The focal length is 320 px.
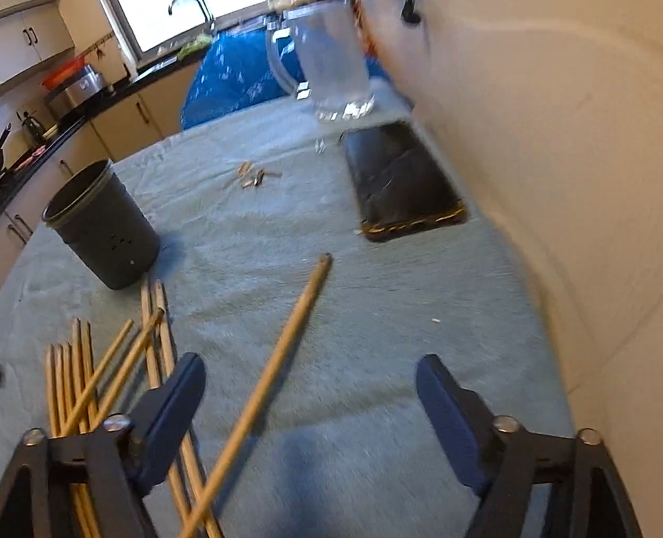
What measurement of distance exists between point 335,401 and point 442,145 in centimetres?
58.5

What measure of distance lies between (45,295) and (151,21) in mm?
2070

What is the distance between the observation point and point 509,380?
0.472 ft

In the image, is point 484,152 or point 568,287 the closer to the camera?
point 568,287

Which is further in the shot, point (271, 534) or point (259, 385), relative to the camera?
point (259, 385)

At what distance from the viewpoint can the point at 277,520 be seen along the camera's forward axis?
12.0 cm

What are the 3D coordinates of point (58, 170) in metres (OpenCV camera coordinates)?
(-1.216, -0.451, 1.009)

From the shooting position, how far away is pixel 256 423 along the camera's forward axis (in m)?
0.16

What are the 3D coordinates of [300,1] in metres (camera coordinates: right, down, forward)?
(-0.108, -1.158, 1.030)

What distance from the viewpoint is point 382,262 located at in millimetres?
214

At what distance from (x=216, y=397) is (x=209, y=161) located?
31.1cm

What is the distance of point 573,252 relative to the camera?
0.25 meters

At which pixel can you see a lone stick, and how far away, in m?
(264, 395), 0.164 m

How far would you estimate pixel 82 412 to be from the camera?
169 mm

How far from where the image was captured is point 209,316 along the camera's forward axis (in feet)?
0.70

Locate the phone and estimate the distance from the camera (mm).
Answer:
(403,179), 252 mm

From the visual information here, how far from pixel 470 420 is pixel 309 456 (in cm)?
9.9

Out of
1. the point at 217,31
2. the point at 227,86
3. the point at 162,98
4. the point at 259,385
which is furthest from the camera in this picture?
the point at 217,31

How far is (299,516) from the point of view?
121mm
